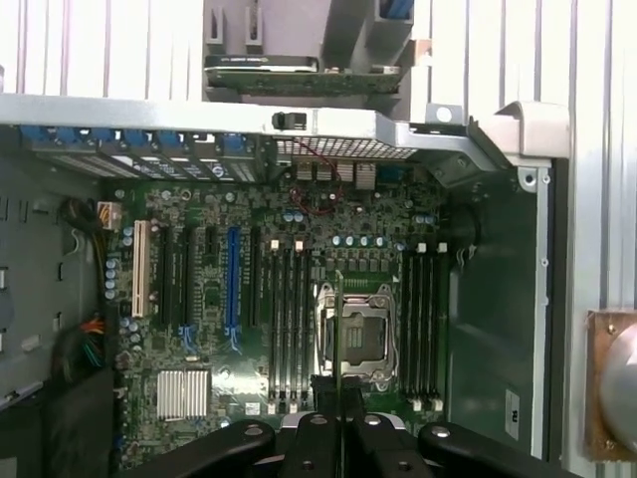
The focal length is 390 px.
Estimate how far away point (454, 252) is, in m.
0.37
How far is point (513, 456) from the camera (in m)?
0.09
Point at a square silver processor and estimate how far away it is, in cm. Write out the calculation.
Pixel: (182, 390)
Edges: (157, 395), (208, 395)
Span in pixels = 208 - 157 = 51 px
Real span ~ 4.6 cm
Distance = focal length * real span / span in pixels = 390 * 4.6 / 51 = 35.2 cm
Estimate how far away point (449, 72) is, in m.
0.40
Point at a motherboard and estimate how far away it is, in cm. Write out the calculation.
Pixel: (233, 279)
Edges: (119, 324), (446, 307)
Span in pixels = sqrt((446 - 119)**2 + (324 - 307)**2) = 327 px
Real span ~ 30.4 cm
Distance = focal length * real span / span in pixels = 390 * 30.4 / 327 = 36.3 cm
